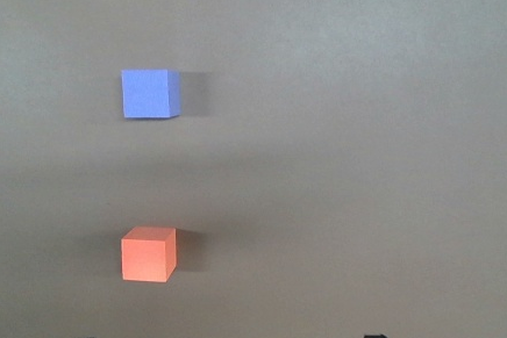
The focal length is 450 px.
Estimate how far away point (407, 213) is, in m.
0.64
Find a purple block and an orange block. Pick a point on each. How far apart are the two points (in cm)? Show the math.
Purple block: at (149, 93), depth: about 57.4 cm
Orange block: at (147, 254), depth: about 62.2 cm
Gap in the image plane: about 21.5 cm
Depth gap = 62.2 - 57.4 = 4.8 cm
Total distance = sqrt(gap in the image plane^2 + depth gap^2) = sqrt(21.5^2 + 4.8^2) = 22.0 cm
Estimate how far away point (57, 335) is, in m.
0.73
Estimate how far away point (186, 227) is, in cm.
67.3
